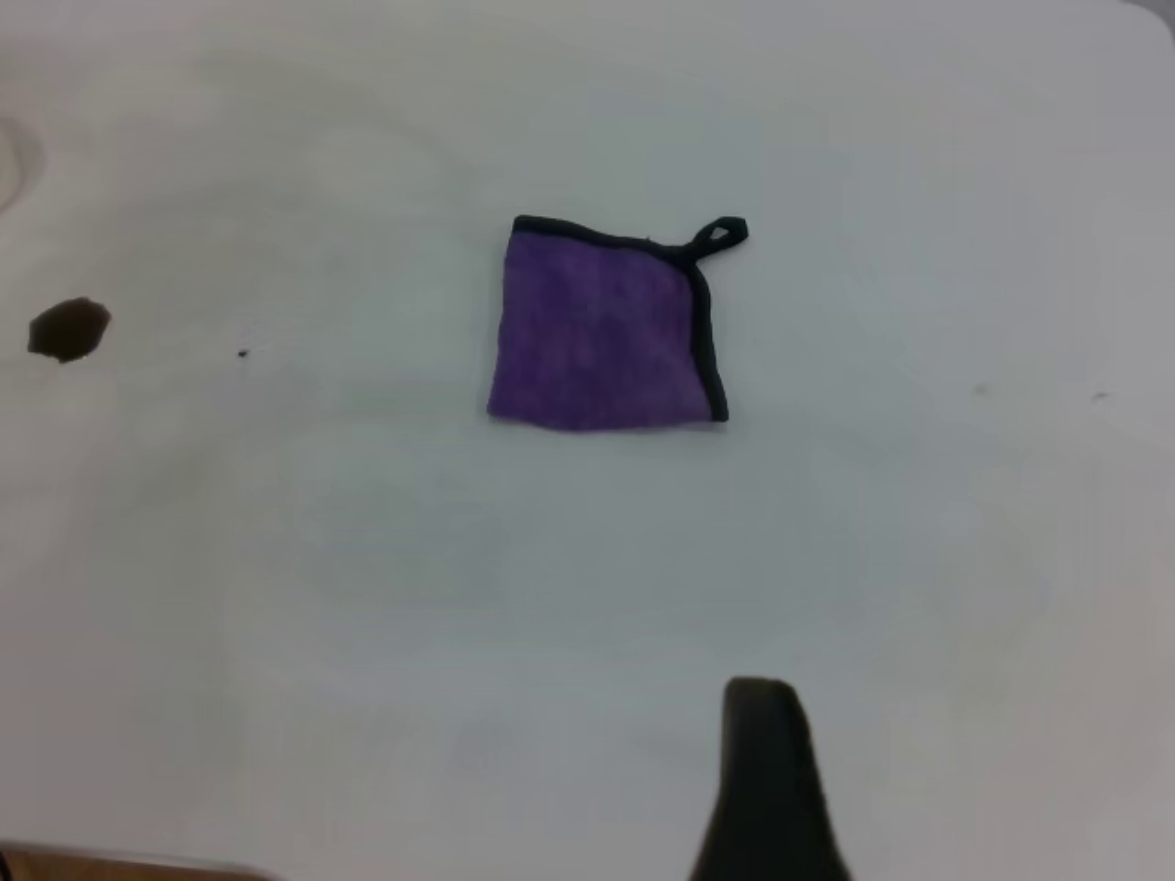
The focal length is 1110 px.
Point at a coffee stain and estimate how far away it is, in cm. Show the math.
Location: (68, 329)
Edges: (36, 317), (100, 339)
Apparent size = sqrt((100 - 36)**2 + (339 - 317)**2) = 68 px
Physical size ~ 3.7 cm
Depth = focal length * physical size / apparent size = 1110 * 3.7 / 68 = 60.4 cm
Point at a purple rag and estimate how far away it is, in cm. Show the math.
Location: (606, 325)
Edges: (500, 322), (712, 324)
Apparent size = sqrt((712 - 500)**2 + (324 - 322)**2) = 212 px
Physical size ~ 10.8 cm
Depth = focal length * physical size / apparent size = 1110 * 10.8 / 212 = 56.5 cm
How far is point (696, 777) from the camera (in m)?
0.461
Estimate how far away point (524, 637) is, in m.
0.491
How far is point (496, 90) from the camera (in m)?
0.662
